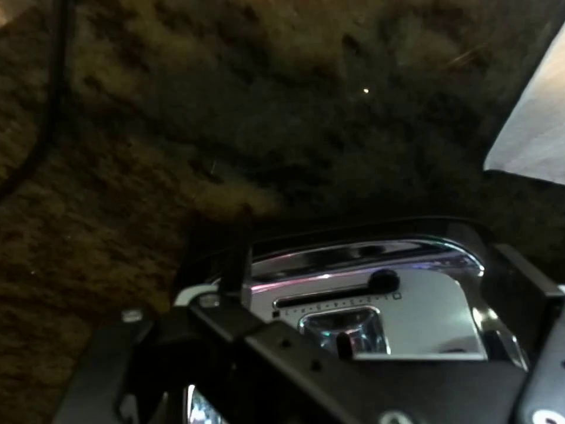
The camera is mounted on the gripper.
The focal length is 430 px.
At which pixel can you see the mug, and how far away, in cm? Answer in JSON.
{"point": null, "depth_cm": null}
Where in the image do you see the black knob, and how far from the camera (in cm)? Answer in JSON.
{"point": [384, 282], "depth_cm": 18.9}
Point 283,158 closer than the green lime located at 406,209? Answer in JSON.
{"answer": null}
